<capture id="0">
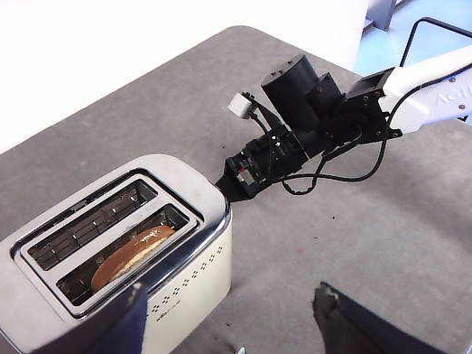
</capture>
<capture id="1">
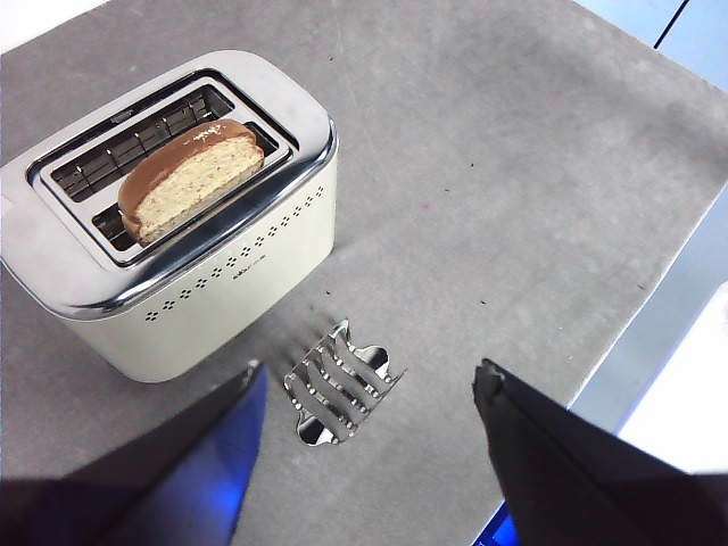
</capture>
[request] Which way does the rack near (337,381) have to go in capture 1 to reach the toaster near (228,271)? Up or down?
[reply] up
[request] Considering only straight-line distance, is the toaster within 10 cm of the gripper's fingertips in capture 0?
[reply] no
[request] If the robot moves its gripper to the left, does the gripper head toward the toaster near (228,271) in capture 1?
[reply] yes
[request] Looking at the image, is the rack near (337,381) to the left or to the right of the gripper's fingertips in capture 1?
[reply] left
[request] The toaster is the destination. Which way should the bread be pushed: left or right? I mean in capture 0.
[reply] left
